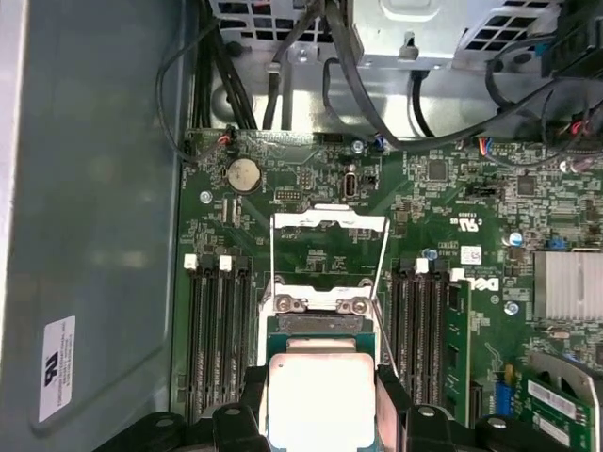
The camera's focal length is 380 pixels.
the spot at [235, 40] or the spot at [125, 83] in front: the spot at [125, 83]
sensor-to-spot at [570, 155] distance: 9.1 inches
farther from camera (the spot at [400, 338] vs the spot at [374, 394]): the spot at [400, 338]
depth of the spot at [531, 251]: 9.3 inches
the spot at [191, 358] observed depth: 8.9 inches
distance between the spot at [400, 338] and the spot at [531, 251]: 4.0 inches
